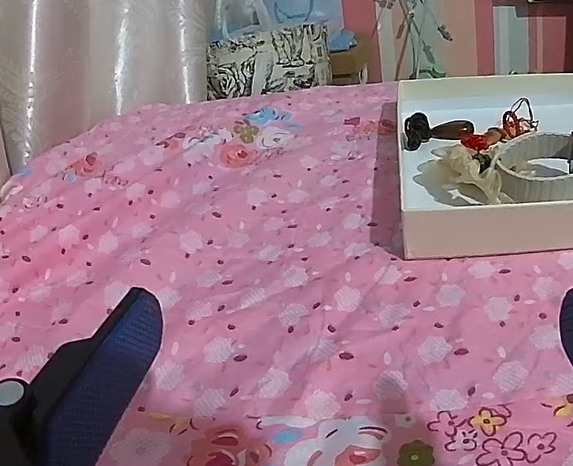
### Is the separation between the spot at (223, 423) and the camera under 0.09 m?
No

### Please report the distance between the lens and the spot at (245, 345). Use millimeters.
234 mm

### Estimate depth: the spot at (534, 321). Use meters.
0.210 m

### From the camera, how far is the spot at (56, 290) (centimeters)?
28.0 cm

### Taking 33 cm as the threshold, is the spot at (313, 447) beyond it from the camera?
No

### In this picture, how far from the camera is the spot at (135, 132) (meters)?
0.512 m

